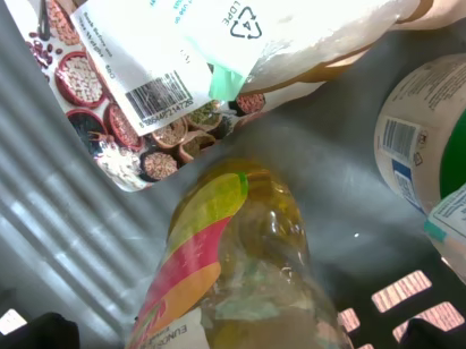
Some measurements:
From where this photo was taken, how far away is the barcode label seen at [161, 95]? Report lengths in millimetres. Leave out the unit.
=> 136
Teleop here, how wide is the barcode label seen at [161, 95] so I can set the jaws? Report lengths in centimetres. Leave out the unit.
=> 1
